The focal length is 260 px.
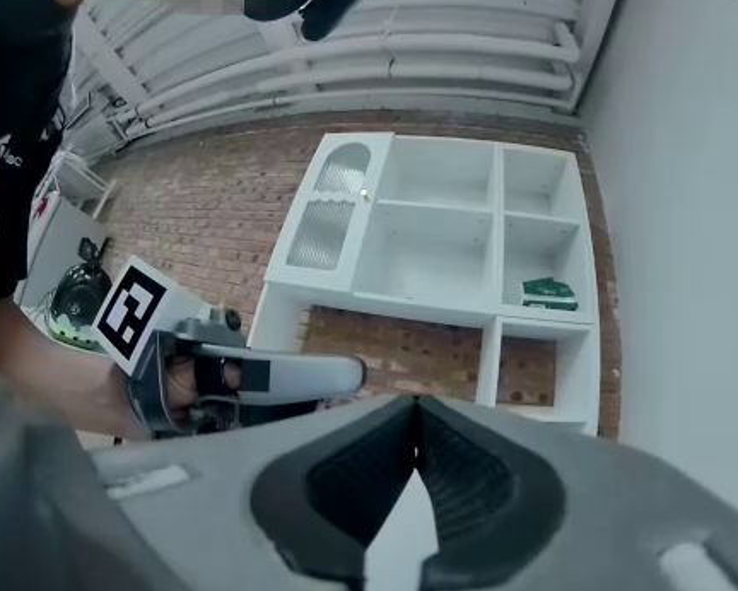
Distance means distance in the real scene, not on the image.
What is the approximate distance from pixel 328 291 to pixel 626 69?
5.432 ft

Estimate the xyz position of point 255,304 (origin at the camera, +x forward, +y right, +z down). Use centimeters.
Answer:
(121.0, -53.6, 5.1)

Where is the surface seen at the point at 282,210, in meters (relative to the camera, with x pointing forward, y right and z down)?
(1.347, -0.477, -0.445)

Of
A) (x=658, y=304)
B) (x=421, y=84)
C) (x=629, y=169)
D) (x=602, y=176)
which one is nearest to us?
(x=658, y=304)

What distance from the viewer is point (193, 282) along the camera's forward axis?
136.0cm

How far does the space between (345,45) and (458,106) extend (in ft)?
2.58

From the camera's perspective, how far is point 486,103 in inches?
48.84

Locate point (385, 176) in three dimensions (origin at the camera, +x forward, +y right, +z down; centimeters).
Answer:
(88.6, 5.0, -43.5)

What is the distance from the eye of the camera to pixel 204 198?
5.181ft

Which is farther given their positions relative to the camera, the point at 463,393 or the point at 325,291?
the point at 463,393

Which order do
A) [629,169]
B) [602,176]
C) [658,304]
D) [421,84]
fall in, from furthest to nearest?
[421,84] > [602,176] > [629,169] > [658,304]

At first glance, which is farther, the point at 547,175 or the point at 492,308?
the point at 547,175

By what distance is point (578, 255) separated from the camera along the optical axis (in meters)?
0.64

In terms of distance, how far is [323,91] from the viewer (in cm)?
145.6

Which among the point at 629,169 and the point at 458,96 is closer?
the point at 629,169

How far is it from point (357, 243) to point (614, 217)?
117.5cm

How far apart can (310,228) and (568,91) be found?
156.2cm

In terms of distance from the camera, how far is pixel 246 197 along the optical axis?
1.46m

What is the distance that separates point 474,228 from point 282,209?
1.02 metres

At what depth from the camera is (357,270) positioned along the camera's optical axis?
0.78 m

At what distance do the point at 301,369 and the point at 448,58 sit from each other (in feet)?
5.53

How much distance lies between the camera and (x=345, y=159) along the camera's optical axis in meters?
0.92

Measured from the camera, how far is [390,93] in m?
1.31
